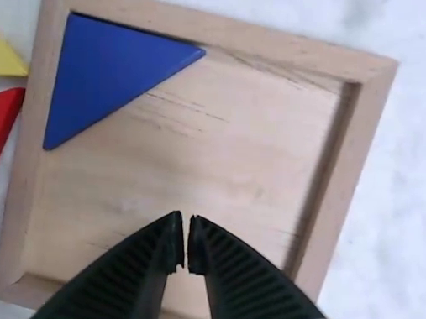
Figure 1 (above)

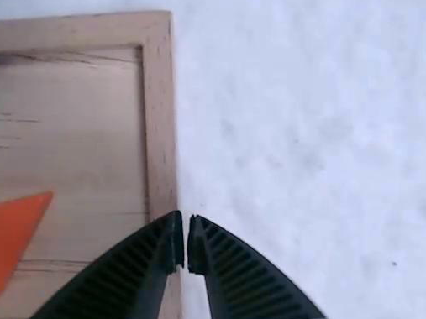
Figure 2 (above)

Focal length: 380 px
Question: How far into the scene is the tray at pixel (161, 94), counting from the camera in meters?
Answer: About 0.130 m

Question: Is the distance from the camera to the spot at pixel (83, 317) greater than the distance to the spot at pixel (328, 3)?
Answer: No

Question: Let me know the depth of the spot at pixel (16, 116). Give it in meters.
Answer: About 0.134 m

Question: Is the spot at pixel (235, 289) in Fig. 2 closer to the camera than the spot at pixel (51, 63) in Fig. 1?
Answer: Yes

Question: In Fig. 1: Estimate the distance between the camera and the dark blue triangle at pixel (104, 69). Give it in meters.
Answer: About 0.133 m

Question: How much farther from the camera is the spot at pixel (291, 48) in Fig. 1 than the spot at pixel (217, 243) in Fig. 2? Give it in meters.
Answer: 0.021 m

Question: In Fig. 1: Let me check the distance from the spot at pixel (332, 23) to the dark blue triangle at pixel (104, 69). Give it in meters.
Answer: About 0.081 m

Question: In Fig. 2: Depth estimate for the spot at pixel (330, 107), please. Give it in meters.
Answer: About 0.133 m

